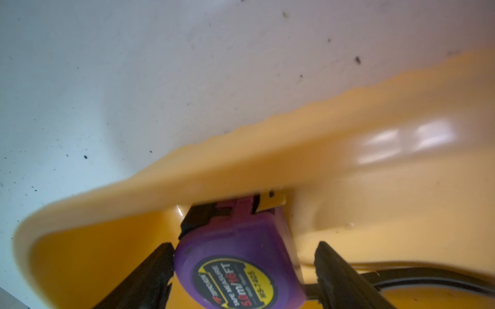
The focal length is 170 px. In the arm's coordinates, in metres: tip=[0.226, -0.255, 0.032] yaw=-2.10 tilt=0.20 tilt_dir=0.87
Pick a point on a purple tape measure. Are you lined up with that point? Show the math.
Purple tape measure: pixel (236, 257)
Where the gripper would land: (244, 250)
Error right in the picture ≈ -0.001 m
Error up in the picture ≈ 0.015 m, ignoring height (the point only appears below the landing spot because of the viewpoint)
Picture right, in the arm's axes = (cos(yaw), sin(yaw)) = (cos(-2.10), sin(-2.10)) = (-0.505, -0.863)
Picture up, in the arm's axes = (-sin(yaw), cos(yaw)) = (0.863, -0.505)
Move = error right · picture right + error up · picture up = -0.001 · (-0.505, -0.863) + 0.015 · (0.863, -0.505) = (0.013, -0.007) m
New position = tip + move = (0.226, -0.255) + (0.013, -0.007) = (0.239, -0.262) m
Length of the move = √(0.013² + (-0.007)²) = 0.015 m
Lined up (within 0.02 m)? 0.015 < 0.02, so yes
